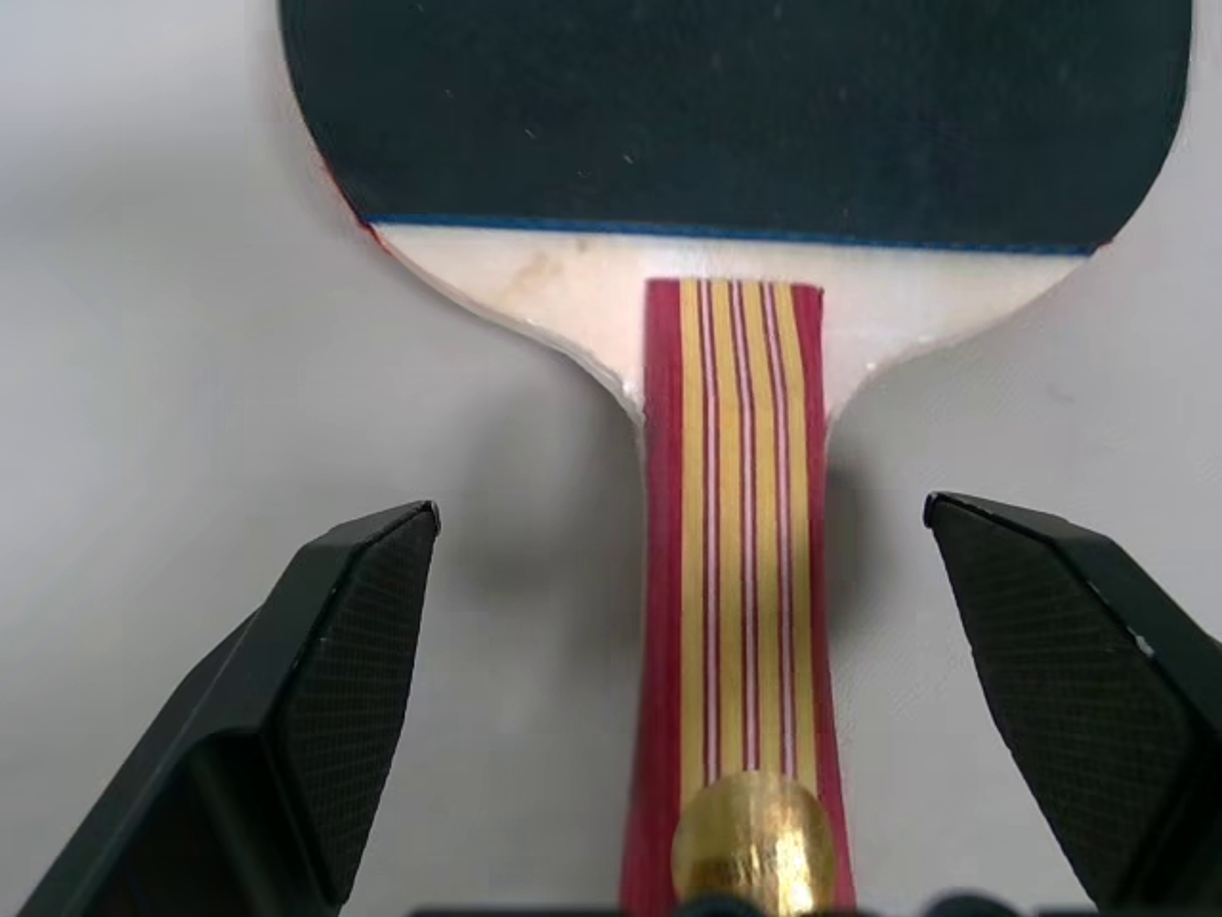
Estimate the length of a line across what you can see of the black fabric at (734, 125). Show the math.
Actual span: about 15.2 cm
Opposite edges: (310, 125), (1177, 125)
Span in pixels = 1177 - 310 = 867 px
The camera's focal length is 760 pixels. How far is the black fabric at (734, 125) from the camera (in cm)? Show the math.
Distance = focal length * actual span / span in pixels = 760 * 15.2 / 867 = 13.3 cm
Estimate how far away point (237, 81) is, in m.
0.14
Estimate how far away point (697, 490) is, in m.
0.10
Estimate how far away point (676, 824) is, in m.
0.09
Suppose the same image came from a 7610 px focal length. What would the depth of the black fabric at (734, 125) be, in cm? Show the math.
Distance = focal length * actual span / span in pixels = 7610 * 15.2 / 867 = 133.4 cm
